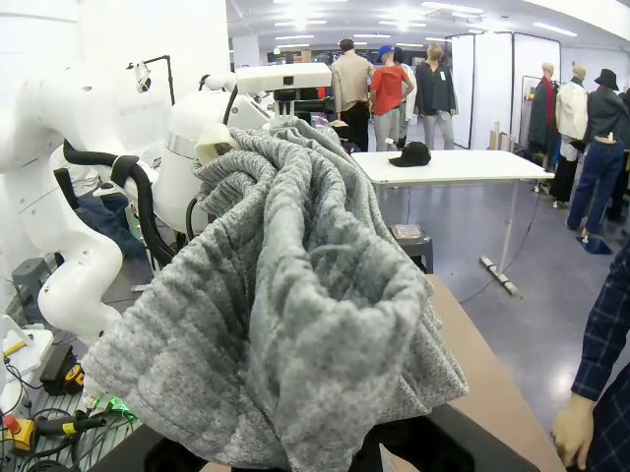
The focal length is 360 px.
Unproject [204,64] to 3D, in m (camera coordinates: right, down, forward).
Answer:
(-1.203, -1.962, 3.392)

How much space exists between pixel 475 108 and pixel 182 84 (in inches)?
170.24

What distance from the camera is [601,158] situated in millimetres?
2206

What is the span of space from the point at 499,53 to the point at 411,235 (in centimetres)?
397.7

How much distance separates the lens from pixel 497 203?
355.3cm

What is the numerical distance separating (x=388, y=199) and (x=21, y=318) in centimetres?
369.9

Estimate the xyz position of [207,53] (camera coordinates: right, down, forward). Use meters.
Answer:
(-1.172, -2.082, 3.359)

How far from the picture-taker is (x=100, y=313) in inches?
24.73

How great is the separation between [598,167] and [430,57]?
2.394m

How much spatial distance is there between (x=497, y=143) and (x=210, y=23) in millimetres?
3841

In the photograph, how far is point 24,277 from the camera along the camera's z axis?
6.315ft

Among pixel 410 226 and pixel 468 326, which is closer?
pixel 468 326

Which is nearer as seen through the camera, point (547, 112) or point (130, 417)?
point (130, 417)

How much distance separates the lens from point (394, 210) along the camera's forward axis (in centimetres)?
352.7

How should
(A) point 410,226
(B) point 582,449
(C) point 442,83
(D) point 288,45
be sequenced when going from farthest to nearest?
(D) point 288,45 → (C) point 442,83 → (A) point 410,226 → (B) point 582,449

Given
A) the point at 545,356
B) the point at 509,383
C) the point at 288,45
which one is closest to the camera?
the point at 509,383

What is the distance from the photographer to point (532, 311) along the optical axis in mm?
1992

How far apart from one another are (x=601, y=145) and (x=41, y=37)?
205.90 inches

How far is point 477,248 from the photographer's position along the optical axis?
2753 mm

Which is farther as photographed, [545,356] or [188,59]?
[188,59]

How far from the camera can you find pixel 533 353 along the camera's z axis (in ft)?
5.514

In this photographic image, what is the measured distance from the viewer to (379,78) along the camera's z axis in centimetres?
348.5

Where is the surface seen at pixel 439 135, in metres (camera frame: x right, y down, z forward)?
(1.631, -1.456, 4.360)
